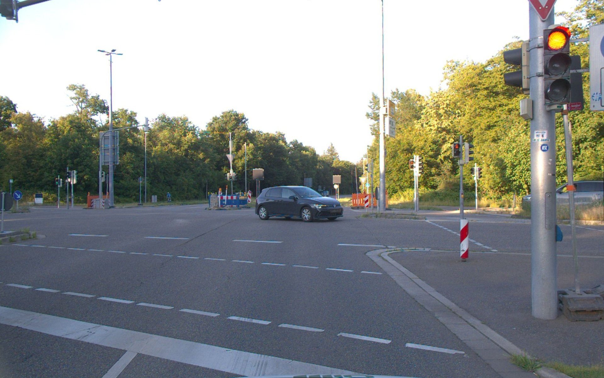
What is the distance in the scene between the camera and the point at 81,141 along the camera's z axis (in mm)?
65295

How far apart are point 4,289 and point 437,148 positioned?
59.8 m

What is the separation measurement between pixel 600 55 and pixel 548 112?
763mm

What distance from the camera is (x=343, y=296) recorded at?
7.14m

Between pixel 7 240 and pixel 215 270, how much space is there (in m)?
8.34

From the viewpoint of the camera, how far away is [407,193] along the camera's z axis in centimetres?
5582

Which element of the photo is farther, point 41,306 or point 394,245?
point 394,245

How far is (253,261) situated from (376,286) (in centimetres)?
321

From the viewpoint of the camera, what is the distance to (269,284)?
7.95 m

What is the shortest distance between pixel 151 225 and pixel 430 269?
13.9 meters

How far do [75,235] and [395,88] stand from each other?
6702cm

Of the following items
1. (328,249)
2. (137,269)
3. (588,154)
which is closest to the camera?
(137,269)

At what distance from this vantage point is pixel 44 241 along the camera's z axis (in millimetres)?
14941

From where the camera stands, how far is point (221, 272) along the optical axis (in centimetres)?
905

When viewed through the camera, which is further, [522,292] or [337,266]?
[337,266]

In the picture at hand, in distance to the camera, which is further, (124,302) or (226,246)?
(226,246)

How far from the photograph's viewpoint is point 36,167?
217 ft

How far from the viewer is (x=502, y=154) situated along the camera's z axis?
43030 millimetres

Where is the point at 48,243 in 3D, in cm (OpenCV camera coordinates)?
(-736, 155, 1447)

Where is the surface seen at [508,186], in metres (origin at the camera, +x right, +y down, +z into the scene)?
(18.11, 0.06, 45.57)

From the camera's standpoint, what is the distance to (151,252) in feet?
39.3

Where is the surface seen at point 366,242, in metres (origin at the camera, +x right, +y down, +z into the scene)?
(1.56, 1.43, 13.42)

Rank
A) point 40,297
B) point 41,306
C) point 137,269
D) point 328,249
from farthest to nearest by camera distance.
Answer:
point 328,249
point 137,269
point 40,297
point 41,306
